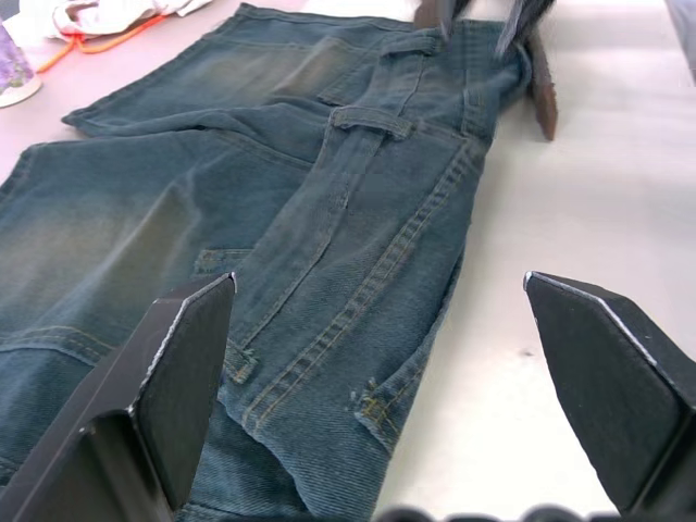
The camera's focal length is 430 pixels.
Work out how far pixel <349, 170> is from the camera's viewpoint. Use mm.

approx. 271 mm

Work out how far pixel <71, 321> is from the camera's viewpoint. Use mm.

approx. 255 mm

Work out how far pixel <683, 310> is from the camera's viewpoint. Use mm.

approx. 208 mm

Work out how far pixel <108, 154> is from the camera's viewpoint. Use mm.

approx. 354 mm

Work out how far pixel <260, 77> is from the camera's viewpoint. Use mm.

approx. 414 mm

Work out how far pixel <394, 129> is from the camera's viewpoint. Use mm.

approx. 275 mm

